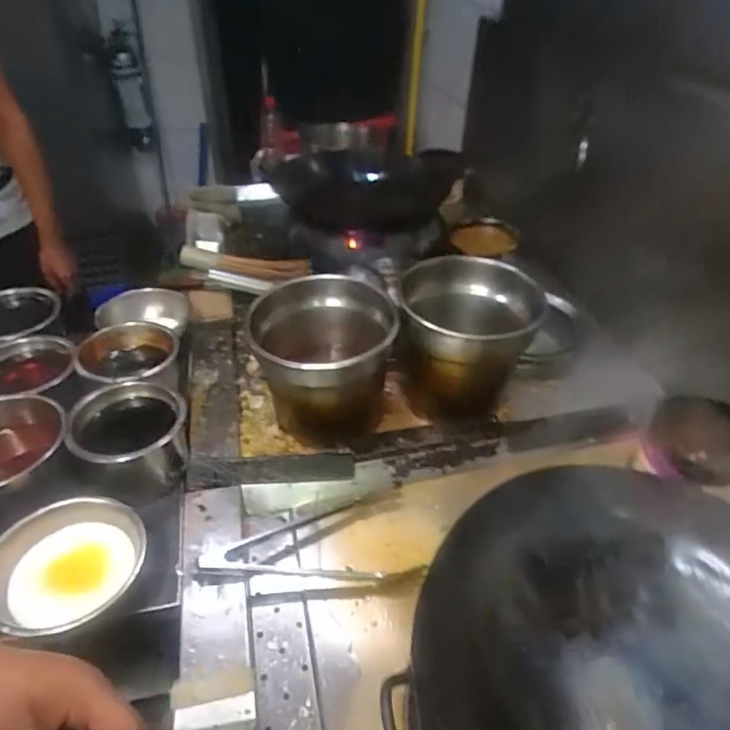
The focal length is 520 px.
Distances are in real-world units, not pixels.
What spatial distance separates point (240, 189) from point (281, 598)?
144.9 cm

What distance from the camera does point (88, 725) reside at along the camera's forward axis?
31.8cm

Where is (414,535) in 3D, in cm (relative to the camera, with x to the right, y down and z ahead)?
(7.3, 25.1, 76.7)

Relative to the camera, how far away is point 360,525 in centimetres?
77.5

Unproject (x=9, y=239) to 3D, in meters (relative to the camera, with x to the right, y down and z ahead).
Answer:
(-0.870, -0.307, 1.279)

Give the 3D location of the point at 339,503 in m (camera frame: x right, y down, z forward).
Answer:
(-0.038, 0.209, 0.786)

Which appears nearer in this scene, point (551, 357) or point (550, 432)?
point (550, 432)

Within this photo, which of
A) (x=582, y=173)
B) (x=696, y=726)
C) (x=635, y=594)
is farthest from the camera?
(x=582, y=173)

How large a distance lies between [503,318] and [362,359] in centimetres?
32.7

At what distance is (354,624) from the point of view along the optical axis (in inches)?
25.99

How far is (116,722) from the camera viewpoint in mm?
323

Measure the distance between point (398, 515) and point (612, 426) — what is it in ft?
1.361

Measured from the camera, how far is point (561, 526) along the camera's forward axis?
58.9cm

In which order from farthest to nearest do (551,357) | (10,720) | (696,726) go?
(551,357)
(696,726)
(10,720)

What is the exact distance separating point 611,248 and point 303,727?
1254 millimetres

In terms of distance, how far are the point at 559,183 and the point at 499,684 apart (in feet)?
3.567

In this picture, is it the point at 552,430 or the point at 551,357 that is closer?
the point at 552,430

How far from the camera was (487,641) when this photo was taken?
1.720 feet

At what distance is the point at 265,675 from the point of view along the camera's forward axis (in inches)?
24.25

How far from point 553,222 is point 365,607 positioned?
108.6 cm

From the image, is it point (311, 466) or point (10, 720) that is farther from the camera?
point (311, 466)

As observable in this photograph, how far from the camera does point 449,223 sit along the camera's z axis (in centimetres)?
139.0

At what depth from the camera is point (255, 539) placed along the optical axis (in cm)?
70.5
